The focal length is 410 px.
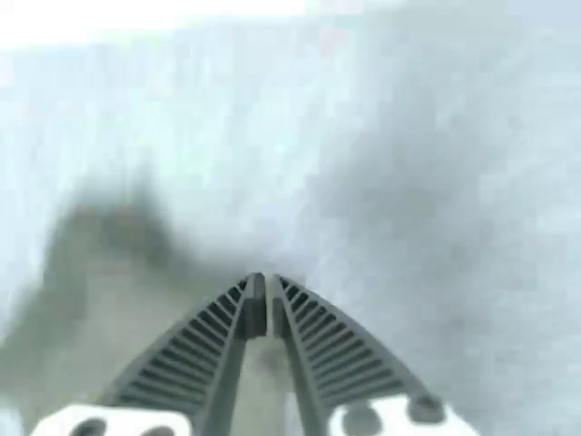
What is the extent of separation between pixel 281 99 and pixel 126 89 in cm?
11.7

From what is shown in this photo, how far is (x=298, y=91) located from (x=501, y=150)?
0.472 ft

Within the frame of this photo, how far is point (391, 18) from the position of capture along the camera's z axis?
0.975ft

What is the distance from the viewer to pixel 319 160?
0.284 m

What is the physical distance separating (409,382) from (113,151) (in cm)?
27.6

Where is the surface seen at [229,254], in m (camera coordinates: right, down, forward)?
(-0.040, 0.024, 0.276)

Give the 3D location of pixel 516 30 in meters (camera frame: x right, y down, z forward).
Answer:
(0.159, -0.132, 0.287)

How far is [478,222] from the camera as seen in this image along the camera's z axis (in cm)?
26.6

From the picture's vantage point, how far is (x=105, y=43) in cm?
31.5

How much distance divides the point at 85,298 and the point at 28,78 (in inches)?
7.03

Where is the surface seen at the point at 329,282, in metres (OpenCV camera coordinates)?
(0.027, 0.042, 0.266)

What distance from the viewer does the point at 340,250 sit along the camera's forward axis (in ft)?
0.886

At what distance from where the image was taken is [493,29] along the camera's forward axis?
11.38 inches

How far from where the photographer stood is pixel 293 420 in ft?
0.813

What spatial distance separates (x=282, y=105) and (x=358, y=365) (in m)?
0.235

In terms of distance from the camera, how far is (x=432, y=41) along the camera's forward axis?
0.957ft

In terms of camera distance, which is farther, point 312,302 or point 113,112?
point 113,112

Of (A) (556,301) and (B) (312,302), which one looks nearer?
(B) (312,302)

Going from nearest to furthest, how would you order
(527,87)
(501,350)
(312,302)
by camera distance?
(312,302), (501,350), (527,87)

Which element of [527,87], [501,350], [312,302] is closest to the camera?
[312,302]

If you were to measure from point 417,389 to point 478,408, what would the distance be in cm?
19.7

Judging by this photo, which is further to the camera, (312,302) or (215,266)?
(215,266)

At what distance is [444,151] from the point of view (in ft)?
0.909
